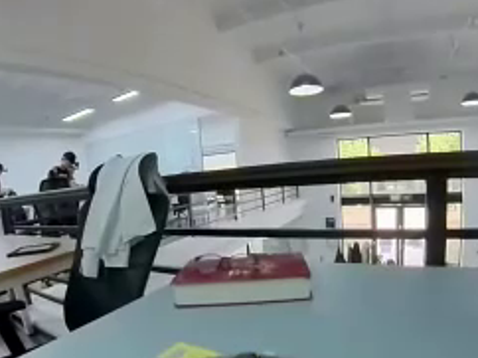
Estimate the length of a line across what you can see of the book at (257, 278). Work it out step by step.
Physical size ≈ 26.1 cm
Opposite edges: (174, 282), (308, 276)
Size in pixels = √((308 − 174)² + (282 − 276)²) = 134 px
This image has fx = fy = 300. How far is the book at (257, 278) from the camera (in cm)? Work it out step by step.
Distance from the camera = focal length × physical size ÷ size in pixels = 300 × 26.1 ÷ 134 = 58.4 cm
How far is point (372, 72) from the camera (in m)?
5.454
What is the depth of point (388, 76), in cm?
538.7
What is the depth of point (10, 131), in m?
4.353
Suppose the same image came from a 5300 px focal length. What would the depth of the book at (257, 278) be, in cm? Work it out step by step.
Distance from the camera = focal length × physical size ÷ size in pixels = 5300 × 26.1 ÷ 134 = 1032.3 cm
